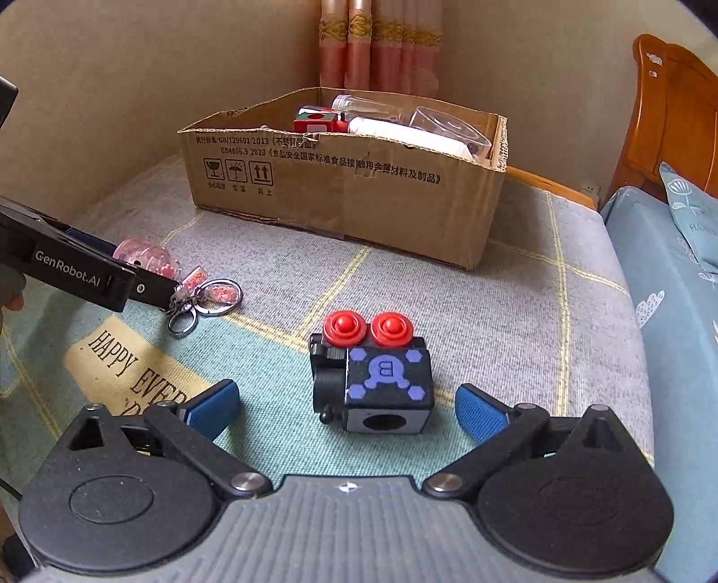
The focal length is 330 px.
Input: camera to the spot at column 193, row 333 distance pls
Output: approx. 0.178 metres
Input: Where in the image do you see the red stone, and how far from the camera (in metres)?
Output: I can't answer that: there isn't a red stone in the photo.
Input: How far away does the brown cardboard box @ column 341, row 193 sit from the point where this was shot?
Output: approx. 0.213 metres
